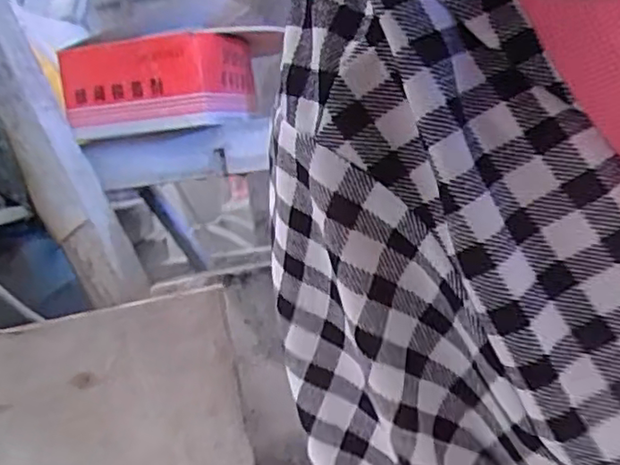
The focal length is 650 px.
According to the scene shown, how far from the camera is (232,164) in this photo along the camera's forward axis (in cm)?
85.8

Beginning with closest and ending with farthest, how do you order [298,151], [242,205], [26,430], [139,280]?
[298,151], [26,430], [139,280], [242,205]

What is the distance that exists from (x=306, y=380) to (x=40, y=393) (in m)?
0.45

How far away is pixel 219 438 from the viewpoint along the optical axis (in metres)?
0.65

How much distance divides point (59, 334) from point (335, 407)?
0.44m

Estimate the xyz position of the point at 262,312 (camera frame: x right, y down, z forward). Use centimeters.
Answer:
(-5.9, 9.9, 80.7)

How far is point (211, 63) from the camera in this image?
82.0cm

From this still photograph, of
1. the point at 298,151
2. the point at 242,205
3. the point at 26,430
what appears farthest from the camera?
the point at 242,205

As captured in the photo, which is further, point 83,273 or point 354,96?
point 83,273

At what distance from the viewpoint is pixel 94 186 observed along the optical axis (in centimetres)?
82.3

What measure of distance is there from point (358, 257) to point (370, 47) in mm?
57

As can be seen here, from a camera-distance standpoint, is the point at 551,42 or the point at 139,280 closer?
the point at 551,42

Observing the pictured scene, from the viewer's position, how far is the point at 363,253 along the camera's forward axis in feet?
0.60

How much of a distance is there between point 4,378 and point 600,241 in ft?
1.80

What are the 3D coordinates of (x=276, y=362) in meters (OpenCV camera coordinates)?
(-0.042, 0.165, 0.823)

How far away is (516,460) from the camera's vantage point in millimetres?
188

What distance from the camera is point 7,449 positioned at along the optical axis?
573 millimetres

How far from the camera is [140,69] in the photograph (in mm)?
791

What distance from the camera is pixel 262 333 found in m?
0.80

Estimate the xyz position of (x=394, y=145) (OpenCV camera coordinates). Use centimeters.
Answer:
(2.3, -2.3, 17.5)

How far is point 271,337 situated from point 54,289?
44.4 centimetres

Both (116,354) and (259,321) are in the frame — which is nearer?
(116,354)
